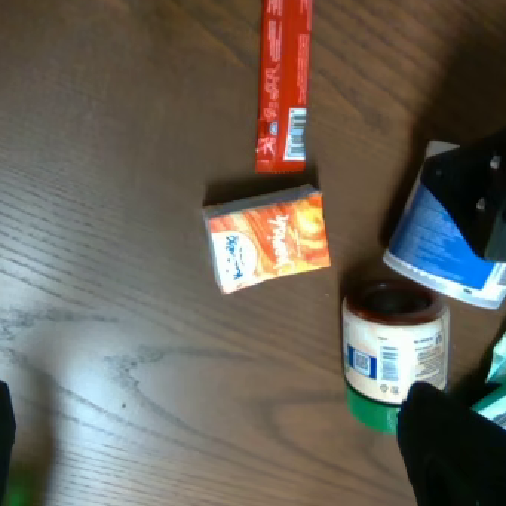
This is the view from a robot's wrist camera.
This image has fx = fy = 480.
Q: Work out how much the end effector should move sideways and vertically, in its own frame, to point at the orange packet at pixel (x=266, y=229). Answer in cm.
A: The alignment correction needed for the orange packet at pixel (x=266, y=229) in the gripper's own frame is 3.9 cm right and 5.1 cm down.
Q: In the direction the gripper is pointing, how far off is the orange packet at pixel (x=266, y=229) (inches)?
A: The orange packet at pixel (x=266, y=229): 7.7 in.
